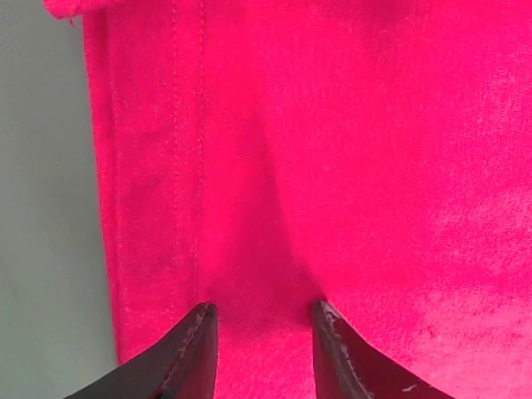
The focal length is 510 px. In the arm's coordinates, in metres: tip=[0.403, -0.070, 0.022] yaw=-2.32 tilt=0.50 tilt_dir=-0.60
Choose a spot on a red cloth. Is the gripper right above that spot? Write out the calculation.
Red cloth: at (404, 128)
Where the gripper would land: (263, 312)
Error right in the image: about 0.036 m
Error up in the image: about 0.054 m
Image right, in the arm's axes = (cos(yaw), sin(yaw)) = (cos(-2.32), sin(-2.32)) = (-0.681, -0.732)
Image up, in the arm's axes = (-sin(yaw), cos(yaw)) = (0.732, -0.681)
Move = error right * image right + error up * image up = 0.036 * (-0.681, -0.732) + 0.054 * (0.732, -0.681) = (0.015, -0.063) m
Goal = tip + move = (0.403, -0.070) + (0.015, -0.063) = (0.418, -0.133) m
Distance to move = sqrt(0.015^2 + (-0.063)^2) = 0.065 m
Lined up (within 0.02 m)? 0.065 >= 0.02, so no
